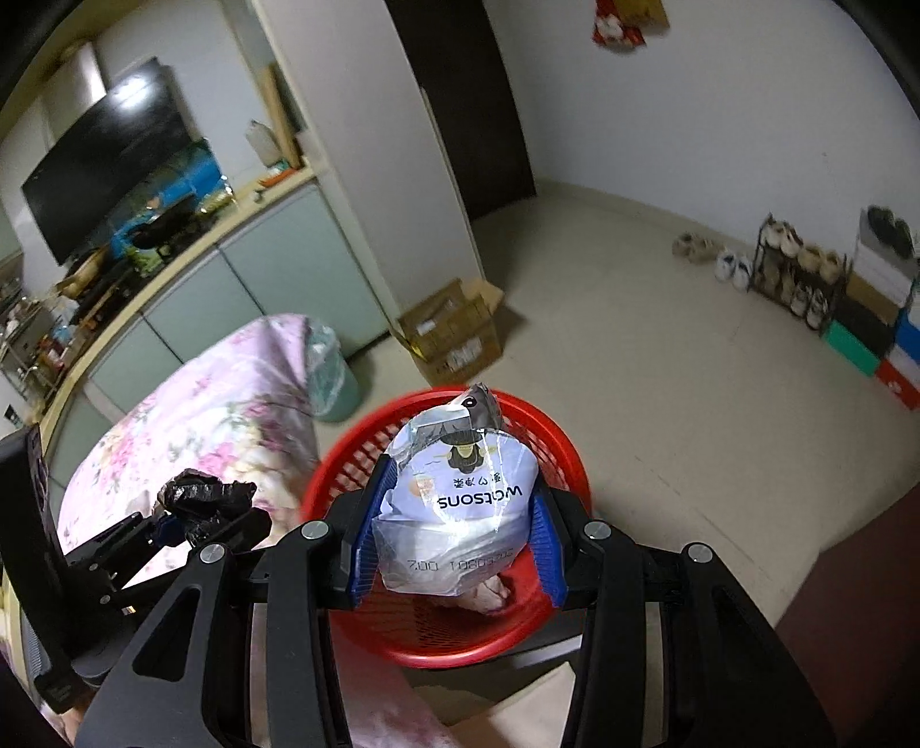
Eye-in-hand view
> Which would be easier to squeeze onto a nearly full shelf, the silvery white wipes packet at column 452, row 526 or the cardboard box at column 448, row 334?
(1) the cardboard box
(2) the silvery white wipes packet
(2)
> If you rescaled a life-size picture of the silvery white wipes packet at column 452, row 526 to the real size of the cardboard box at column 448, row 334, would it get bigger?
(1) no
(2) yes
(2)
